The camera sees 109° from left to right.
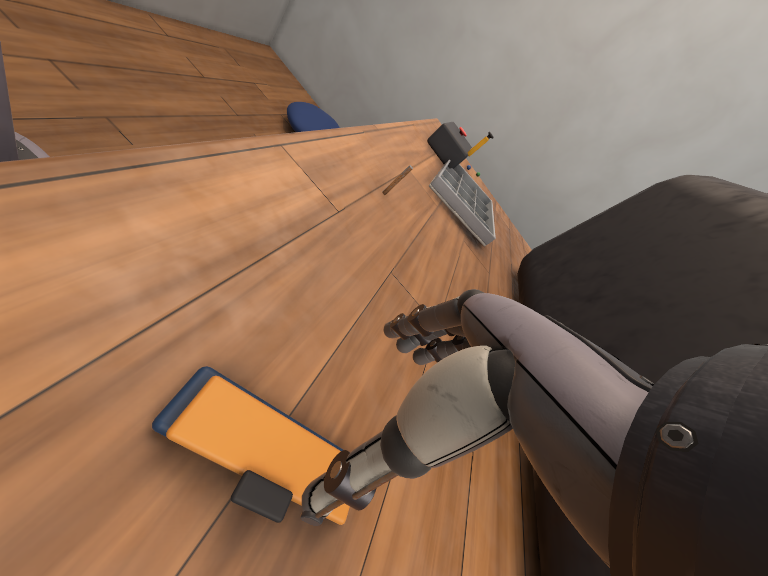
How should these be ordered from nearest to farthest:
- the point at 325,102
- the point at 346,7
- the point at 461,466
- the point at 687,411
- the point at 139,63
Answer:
the point at 687,411, the point at 461,466, the point at 139,63, the point at 346,7, the point at 325,102

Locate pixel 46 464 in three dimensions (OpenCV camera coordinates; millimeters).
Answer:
(-183, 96, 148)

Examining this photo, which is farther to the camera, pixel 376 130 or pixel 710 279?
pixel 376 130

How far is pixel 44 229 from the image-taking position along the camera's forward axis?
0.622 feet

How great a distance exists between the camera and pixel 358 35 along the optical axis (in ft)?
6.187

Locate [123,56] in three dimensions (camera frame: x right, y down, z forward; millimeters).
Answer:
(-1122, -997, 1174)

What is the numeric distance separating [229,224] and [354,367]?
0.210 m

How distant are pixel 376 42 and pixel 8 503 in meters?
2.499

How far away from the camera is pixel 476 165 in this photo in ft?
6.692

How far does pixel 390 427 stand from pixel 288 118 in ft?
6.653

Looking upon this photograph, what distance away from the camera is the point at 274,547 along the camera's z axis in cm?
19.7

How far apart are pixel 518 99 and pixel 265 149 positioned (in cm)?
200.7

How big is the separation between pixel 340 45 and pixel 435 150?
1.600m

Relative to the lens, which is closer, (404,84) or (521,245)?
(521,245)

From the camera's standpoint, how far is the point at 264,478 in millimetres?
187

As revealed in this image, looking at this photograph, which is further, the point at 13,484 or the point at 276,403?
the point at 276,403

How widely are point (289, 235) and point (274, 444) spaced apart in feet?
0.766

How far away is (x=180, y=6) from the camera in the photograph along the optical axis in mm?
1475

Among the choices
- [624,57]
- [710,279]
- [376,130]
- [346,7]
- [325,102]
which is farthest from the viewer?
[325,102]

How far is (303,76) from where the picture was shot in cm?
214.2

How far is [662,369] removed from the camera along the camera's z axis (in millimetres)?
401

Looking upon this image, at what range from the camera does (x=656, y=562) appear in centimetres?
3.4

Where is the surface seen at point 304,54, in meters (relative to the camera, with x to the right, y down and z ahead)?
(-0.601, -1.767, 2.061)
